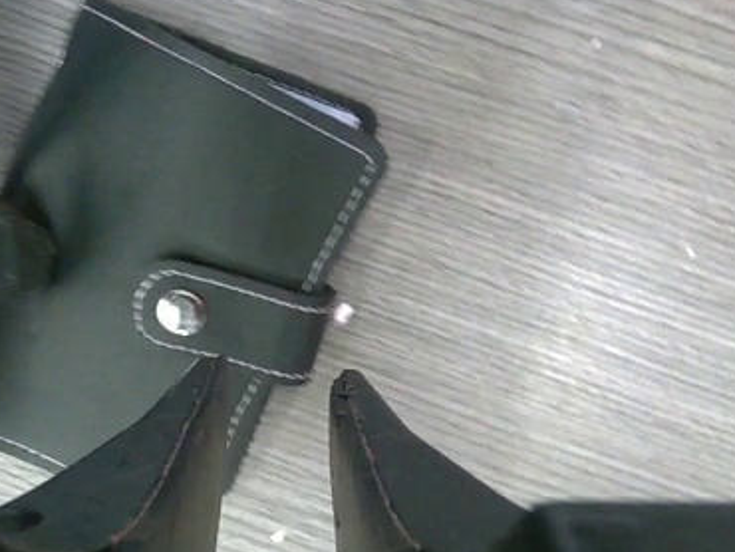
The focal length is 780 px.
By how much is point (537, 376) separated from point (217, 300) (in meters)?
0.08

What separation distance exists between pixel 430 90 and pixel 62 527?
0.448 feet

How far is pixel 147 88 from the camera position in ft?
0.54

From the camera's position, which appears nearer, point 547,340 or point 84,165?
point 84,165

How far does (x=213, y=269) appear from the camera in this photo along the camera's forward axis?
0.17 m

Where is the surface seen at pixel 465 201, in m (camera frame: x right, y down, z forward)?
(0.023, -0.017, 0.185)

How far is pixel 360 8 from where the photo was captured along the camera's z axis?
17.8cm

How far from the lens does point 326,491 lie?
0.649 feet

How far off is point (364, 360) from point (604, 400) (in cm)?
5.9

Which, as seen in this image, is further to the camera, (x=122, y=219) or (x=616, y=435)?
(x=616, y=435)

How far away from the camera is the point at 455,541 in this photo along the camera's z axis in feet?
0.23

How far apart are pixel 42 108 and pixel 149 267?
0.04 metres

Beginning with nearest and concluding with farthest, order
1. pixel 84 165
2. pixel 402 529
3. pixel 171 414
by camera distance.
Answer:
pixel 402 529, pixel 171 414, pixel 84 165

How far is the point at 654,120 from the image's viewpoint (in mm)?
183

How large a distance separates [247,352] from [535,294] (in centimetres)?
7.0

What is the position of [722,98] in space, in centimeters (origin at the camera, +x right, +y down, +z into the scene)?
(7.9, -4.0, 18.2)

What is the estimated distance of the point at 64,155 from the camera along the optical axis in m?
0.17

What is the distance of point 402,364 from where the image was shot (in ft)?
0.63

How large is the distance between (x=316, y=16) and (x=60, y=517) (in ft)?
0.44

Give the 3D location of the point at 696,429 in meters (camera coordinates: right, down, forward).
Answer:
(0.079, 0.037, 0.195)

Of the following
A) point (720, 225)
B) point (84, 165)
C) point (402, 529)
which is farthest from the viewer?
point (720, 225)

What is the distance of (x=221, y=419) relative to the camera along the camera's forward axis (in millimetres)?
136

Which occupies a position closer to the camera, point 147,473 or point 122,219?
point 147,473
